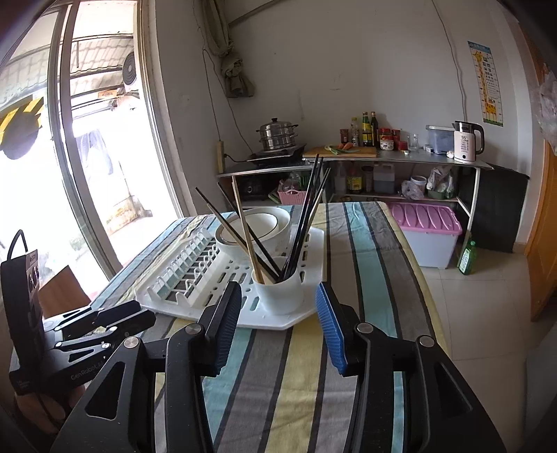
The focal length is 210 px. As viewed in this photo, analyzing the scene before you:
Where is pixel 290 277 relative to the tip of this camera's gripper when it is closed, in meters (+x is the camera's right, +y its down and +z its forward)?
(0.017, 0.021, 0.150)

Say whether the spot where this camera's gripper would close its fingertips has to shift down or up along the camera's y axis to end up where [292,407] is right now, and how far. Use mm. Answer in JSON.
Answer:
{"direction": "down", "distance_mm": 158}

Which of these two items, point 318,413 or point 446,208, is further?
point 446,208

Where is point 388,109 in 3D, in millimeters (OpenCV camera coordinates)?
(793, -878, 1184)

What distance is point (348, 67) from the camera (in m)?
1.140

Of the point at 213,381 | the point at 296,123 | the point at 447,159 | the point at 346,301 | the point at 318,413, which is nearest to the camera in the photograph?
the point at 318,413

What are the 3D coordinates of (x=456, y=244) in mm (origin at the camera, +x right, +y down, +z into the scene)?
(1201, 71, 1062)

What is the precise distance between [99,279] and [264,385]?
124.2 cm

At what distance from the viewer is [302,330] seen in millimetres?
280

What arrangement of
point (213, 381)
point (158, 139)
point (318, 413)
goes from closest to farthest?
point (318, 413), point (213, 381), point (158, 139)

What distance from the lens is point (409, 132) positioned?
1.190 metres

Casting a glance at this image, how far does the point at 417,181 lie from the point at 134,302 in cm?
160.4

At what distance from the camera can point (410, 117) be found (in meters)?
1.135

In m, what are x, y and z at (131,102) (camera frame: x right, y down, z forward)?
(-1.940, -1.751, 1.965)

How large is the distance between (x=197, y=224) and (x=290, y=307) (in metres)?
0.501

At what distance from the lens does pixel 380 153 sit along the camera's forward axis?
1.127 metres

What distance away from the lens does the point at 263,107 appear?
154.6cm

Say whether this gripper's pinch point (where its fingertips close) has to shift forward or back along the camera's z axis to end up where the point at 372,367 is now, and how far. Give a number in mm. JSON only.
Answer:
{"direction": "back", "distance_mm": 75}

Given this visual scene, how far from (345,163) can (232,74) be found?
115.0cm

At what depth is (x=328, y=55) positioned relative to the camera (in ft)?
3.761

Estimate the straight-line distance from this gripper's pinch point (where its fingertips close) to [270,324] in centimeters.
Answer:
17.6

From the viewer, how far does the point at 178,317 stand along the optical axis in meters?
0.330

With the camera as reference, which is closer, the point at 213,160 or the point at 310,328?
the point at 310,328

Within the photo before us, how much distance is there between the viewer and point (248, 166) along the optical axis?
149.5 cm

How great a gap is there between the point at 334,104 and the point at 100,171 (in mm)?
2686

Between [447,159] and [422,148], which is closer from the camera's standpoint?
[447,159]

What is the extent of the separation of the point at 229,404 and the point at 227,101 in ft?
5.895
